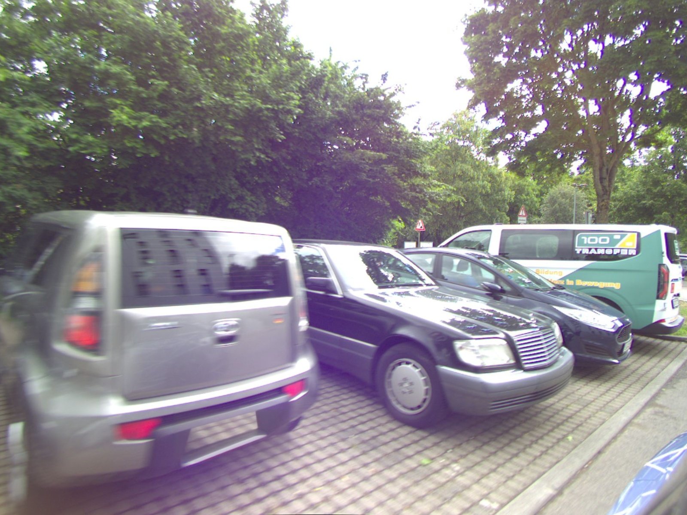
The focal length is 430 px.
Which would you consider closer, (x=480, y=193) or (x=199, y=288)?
(x=199, y=288)

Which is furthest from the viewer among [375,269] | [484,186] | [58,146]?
[484,186]

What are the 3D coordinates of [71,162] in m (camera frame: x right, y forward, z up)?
(-5.49, 8.27, 1.85)

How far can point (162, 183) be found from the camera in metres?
9.74

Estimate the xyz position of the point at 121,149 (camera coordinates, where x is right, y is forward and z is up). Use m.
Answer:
(-4.41, 8.21, 2.07)

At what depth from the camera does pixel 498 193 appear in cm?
4593

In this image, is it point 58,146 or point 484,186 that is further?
point 484,186

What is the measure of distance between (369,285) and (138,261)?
4116 mm

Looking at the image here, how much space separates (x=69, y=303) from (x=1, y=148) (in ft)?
24.8

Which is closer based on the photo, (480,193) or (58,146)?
(58,146)

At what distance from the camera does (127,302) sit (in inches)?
94.3

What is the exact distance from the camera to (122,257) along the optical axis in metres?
2.04

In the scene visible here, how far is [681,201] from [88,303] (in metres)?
35.6

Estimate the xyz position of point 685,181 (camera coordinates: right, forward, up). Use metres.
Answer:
(20.29, 26.67, 4.36)

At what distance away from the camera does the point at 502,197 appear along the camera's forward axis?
4531 cm

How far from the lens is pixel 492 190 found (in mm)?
45929

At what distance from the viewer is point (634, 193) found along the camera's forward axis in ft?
93.8

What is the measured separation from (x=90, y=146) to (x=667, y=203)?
32195mm

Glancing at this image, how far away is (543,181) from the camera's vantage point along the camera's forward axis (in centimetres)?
5662

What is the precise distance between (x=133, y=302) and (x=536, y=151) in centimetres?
1485

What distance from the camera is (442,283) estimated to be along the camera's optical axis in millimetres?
5416

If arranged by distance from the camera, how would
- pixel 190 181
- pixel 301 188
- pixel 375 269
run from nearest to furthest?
pixel 375 269 < pixel 190 181 < pixel 301 188

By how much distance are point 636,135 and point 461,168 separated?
30.5 m
